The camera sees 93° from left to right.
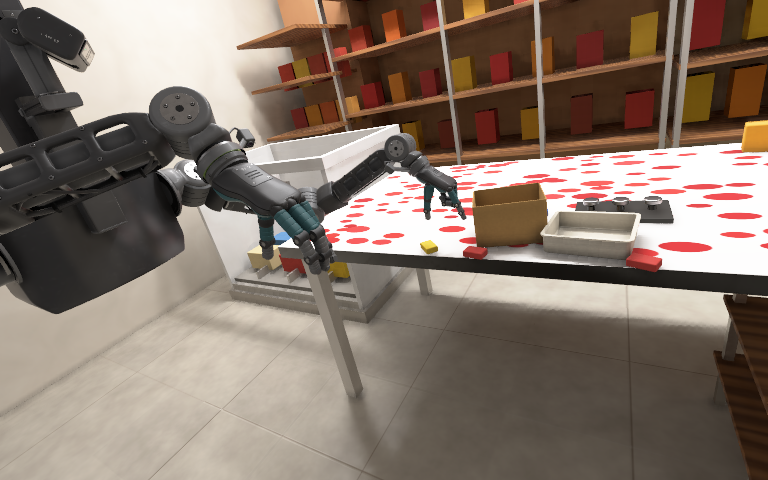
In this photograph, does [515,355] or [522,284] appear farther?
[522,284]

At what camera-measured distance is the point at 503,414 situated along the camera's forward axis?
4.537ft

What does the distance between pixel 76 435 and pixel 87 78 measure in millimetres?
2060

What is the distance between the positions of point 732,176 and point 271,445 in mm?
1829

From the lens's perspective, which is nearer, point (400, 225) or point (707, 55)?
point (400, 225)

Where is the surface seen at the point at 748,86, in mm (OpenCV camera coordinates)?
(2077, -874, 2091)

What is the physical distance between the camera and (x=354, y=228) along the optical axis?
4.401ft

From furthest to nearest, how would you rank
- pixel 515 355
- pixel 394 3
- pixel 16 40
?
pixel 394 3 > pixel 515 355 > pixel 16 40

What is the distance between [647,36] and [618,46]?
418mm

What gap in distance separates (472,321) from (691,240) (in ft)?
3.930

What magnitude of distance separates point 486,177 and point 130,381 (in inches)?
86.70

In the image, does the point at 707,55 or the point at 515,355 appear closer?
the point at 515,355

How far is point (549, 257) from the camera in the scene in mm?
878

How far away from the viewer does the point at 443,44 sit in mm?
2533

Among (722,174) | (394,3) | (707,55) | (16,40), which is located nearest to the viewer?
(16,40)

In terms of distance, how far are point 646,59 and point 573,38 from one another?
802mm

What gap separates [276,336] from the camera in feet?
7.108

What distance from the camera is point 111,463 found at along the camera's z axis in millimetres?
1562

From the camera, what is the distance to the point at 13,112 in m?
0.694

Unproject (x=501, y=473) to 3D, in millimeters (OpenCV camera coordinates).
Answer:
(381, 757, 1190)

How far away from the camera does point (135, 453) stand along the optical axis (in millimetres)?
1584

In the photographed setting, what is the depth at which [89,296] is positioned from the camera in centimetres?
78.5

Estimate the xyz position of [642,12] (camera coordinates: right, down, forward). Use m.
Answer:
(1.731, -1.524, 2.458)
